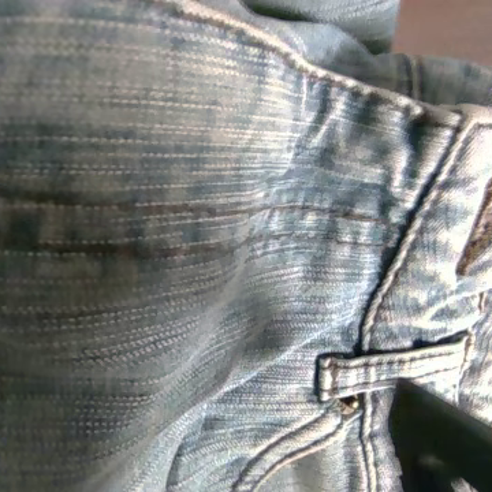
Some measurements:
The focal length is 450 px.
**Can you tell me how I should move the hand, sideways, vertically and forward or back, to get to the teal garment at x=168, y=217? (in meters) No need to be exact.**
left by 0.00, up by 0.05, back by 0.01

